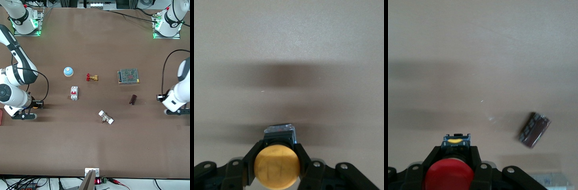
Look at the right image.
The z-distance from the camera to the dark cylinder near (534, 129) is 27.3 centimetres.
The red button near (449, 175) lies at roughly 10.8 centimetres from the camera.
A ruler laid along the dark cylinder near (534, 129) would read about 6.3 centimetres.
